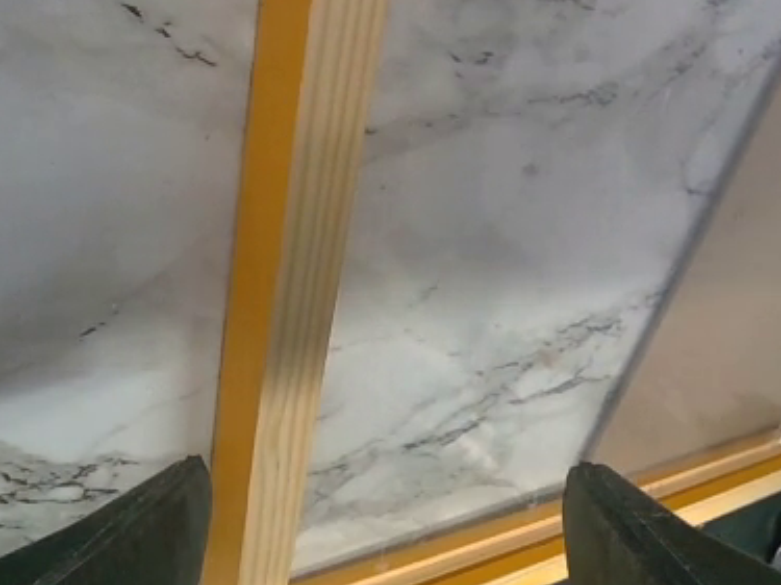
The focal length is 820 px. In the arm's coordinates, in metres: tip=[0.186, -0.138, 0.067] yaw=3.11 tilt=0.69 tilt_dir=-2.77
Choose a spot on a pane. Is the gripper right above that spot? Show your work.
Pane: at (1, 59)
Spot straight below the gripper: (285, 384)
Error right in the picture ≈ -0.033 m
Error up in the picture ≈ 0.070 m
Picture right, in the arm's axes = (cos(yaw), sin(yaw)) = (cos(3.11), sin(3.11)) = (-1.000, 0.032)
Picture up, in the arm's axes = (-sin(yaw), cos(yaw)) = (-0.032, -1.000)
Move = error right × picture right + error up × picture up = -0.033 × (-1.000, 0.032) + 0.070 × (-0.032, -1.000) = (0.031, -0.071) m
Target = tip + move = (0.186, -0.138) + (0.031, -0.071) = (0.217, -0.209) m
Length of the move = √(0.031² + (-0.071)²) = 0.077 m
Lined up (within 0.02 m)? 0.077 ≥ 0.02, so no
